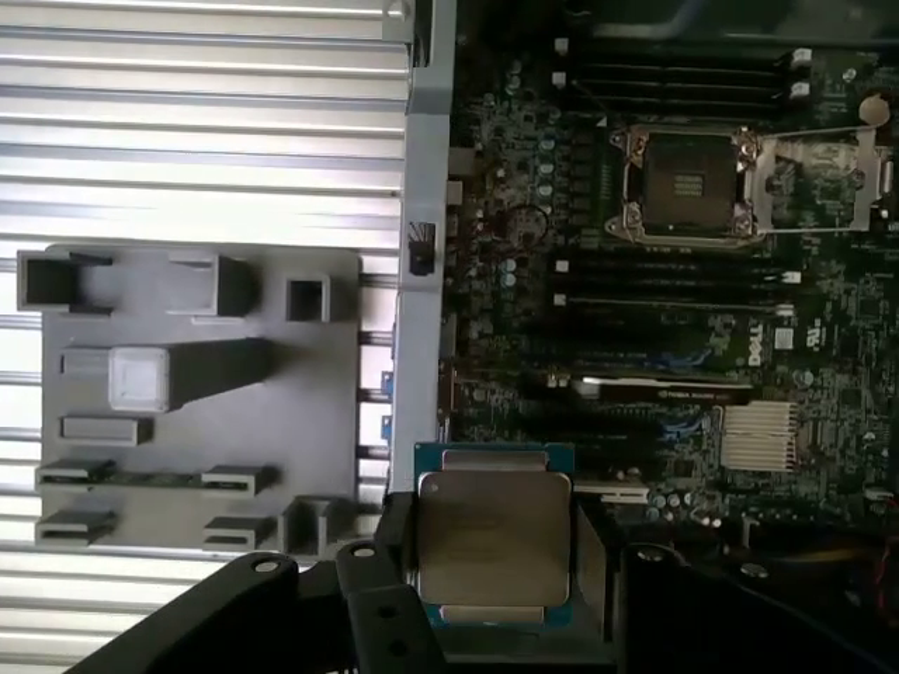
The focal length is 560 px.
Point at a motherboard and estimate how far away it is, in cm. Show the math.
Position in the image: (672, 294)
Endpoints: (666, 521), (687, 48)
Size in the image = sqrt((687 - 666)^2 + (521 - 48)^2) = 473 px
Actual size: about 30.4 cm
Depth = focal length * actual size / size in the image = 560 * 30.4 / 473 = 36.0 cm
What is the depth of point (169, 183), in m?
0.380
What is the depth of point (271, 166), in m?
0.378
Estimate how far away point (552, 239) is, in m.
0.355
